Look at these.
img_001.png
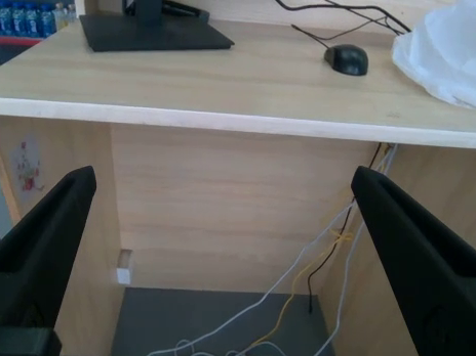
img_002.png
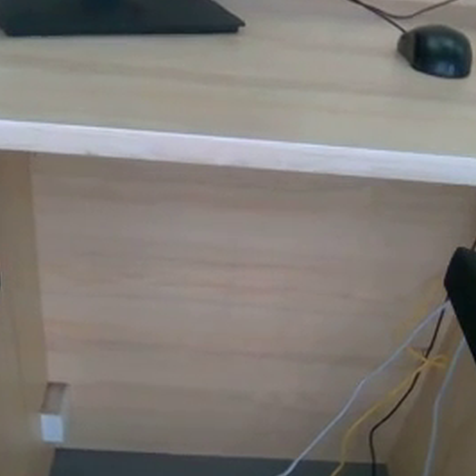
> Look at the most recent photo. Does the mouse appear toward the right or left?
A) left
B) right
B
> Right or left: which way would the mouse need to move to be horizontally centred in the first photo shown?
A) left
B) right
A
